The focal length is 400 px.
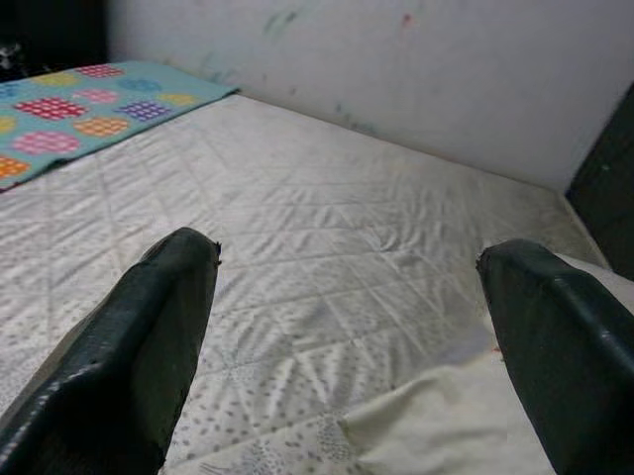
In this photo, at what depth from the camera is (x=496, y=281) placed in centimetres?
9.7

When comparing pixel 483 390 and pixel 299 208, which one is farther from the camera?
pixel 299 208

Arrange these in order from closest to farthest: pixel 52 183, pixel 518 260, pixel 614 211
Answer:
pixel 518 260 → pixel 52 183 → pixel 614 211

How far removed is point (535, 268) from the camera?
0.081m

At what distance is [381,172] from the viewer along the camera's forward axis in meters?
1.171

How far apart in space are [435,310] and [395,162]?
2.137 feet

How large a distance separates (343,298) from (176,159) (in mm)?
547

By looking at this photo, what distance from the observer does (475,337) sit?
511mm

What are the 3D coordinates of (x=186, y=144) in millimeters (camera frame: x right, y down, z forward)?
(-339, -227, 1040)

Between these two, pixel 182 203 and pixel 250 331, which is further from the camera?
pixel 182 203

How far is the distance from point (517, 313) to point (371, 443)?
392mm

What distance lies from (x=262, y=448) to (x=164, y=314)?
1.462 ft

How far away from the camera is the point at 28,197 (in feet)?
2.381

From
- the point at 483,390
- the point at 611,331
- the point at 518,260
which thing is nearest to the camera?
the point at 611,331

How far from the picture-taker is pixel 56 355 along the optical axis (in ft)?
0.184

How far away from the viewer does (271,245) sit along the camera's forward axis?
76.2 cm

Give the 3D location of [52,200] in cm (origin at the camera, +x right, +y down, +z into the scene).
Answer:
(-48.2, -6.0, 73.5)

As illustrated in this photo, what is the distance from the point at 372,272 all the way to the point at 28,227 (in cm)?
59.0

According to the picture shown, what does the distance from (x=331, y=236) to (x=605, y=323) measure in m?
0.771

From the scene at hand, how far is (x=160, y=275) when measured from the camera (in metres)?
0.071

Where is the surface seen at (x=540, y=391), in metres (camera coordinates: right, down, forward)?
(0.043, 0.030, 0.079)

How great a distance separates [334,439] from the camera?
1.564 feet

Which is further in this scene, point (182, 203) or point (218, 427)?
point (182, 203)
